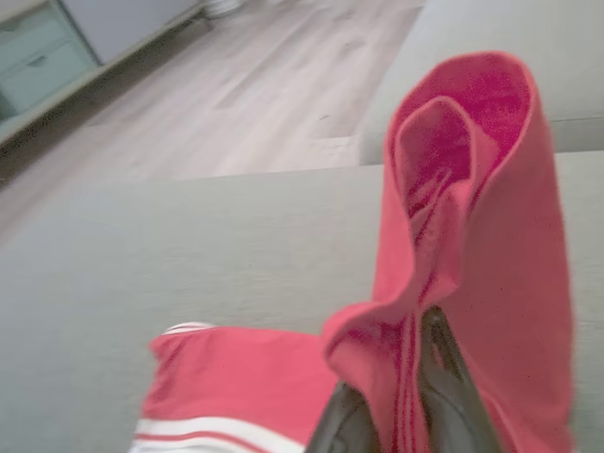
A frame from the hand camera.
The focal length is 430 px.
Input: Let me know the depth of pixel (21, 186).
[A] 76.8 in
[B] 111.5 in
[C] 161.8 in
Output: [A] 76.8 in
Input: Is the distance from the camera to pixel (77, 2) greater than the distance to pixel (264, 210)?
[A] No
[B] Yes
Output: [B] Yes
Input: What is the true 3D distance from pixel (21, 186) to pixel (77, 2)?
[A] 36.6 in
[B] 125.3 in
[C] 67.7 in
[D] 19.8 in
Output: [A] 36.6 in
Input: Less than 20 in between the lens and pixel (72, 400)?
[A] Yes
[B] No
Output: [A] Yes
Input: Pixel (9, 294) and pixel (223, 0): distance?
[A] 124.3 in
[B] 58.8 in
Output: [A] 124.3 in
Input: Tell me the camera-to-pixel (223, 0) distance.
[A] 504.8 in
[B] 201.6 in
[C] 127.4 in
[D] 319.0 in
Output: [C] 127.4 in
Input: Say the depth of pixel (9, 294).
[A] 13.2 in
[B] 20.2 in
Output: [B] 20.2 in
